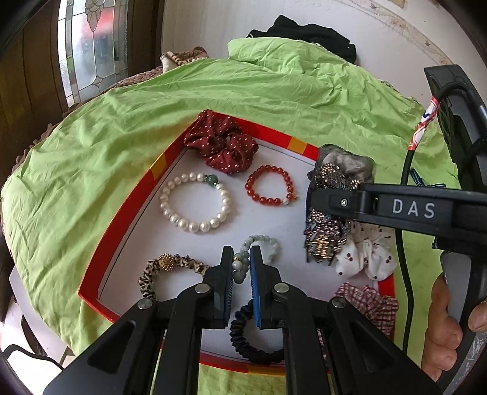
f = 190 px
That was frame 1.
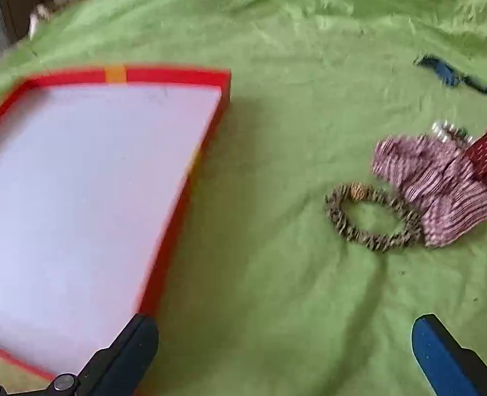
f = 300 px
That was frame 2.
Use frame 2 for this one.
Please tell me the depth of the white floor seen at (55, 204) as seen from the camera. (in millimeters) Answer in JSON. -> {"result_mm": 191}
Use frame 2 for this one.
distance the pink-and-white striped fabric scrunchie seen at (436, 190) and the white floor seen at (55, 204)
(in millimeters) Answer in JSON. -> {"result_mm": 267}
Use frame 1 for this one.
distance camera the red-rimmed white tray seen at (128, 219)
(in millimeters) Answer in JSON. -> {"result_mm": 139}
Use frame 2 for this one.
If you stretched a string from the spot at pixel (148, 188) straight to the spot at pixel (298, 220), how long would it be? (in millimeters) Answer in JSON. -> {"result_mm": 103}
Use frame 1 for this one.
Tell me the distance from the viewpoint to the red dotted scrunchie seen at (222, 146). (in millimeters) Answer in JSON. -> {"result_mm": 199}
